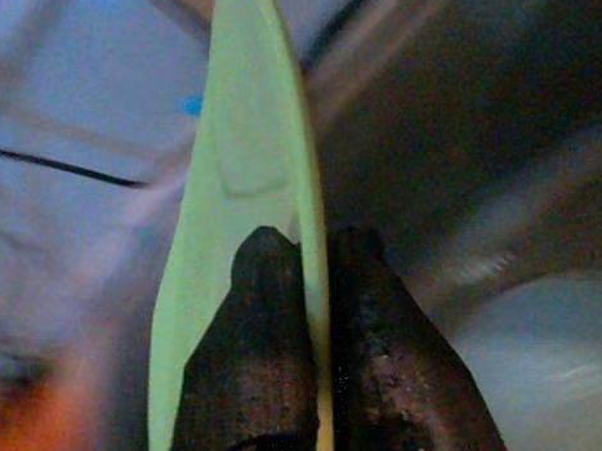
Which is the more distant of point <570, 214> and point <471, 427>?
point <570, 214>

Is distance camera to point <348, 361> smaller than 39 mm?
no

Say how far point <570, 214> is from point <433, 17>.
roughly 183 mm

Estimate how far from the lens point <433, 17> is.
roughly 355 mm

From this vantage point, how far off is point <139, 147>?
roughly 461 mm

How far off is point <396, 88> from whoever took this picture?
roughly 378 mm

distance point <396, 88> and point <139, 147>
roughly 235 mm

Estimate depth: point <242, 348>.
roughly 64 mm

